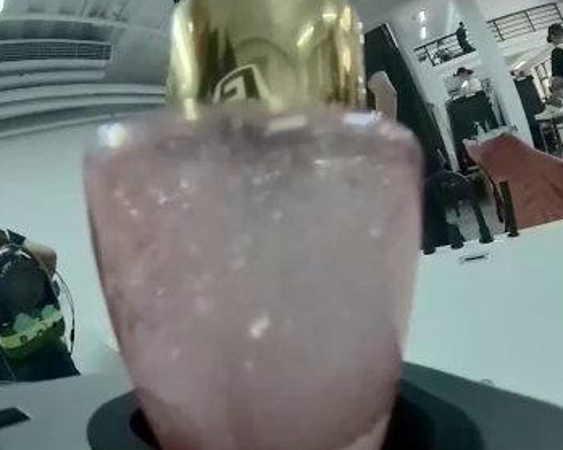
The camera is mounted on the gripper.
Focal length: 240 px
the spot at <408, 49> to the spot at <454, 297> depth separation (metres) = 1.99
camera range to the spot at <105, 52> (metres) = 1.75
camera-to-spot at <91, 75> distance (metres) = 1.78
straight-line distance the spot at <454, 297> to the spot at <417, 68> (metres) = 3.41
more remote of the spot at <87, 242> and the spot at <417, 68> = spot at <417, 68>
